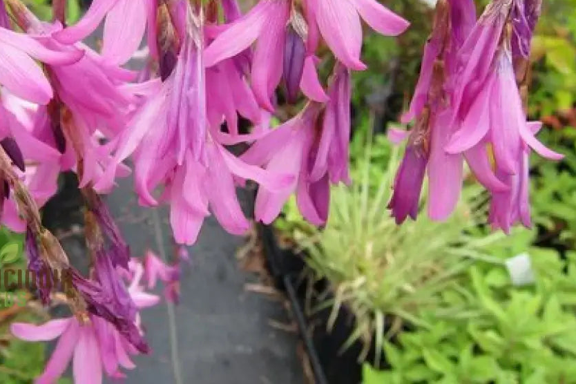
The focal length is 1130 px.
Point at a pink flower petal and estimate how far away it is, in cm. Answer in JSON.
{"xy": [443, 170], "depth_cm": 21.2}
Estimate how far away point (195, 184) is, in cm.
19.7
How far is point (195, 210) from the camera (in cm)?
19.9
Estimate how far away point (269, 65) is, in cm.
19.7
